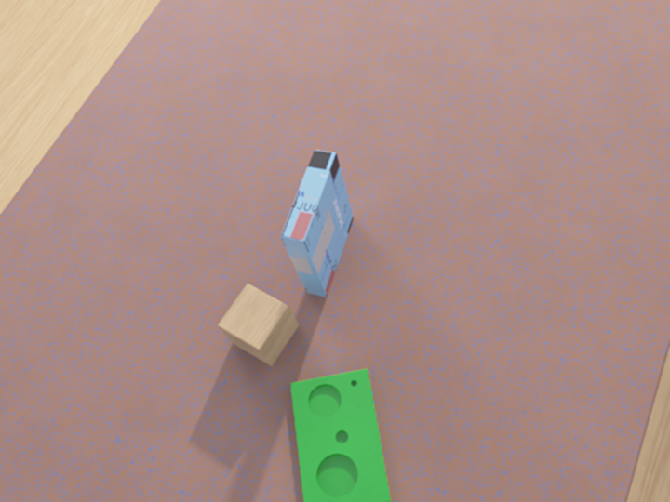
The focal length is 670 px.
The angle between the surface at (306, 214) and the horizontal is 0°.
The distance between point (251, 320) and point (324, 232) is 10.0 centimetres.
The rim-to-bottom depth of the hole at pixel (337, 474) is 0.5 centimetres.
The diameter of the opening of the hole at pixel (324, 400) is 2.9 centimetres.
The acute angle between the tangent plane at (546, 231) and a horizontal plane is 0°.
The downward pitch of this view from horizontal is 61°.
